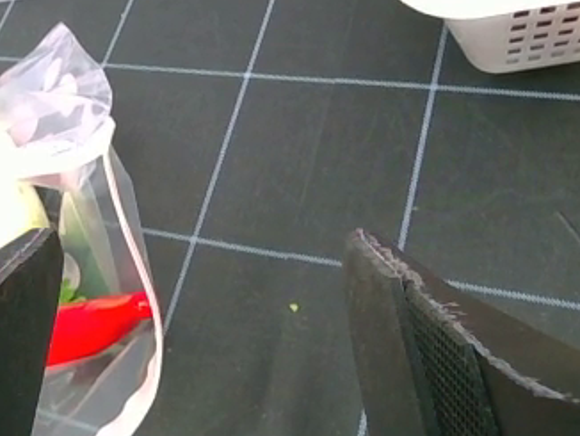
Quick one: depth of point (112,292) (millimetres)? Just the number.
258
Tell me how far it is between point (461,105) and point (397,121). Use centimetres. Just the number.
3
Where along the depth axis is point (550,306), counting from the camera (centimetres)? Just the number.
32
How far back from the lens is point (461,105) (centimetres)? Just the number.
37
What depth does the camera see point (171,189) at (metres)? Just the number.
0.39
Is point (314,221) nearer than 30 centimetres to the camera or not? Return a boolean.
False
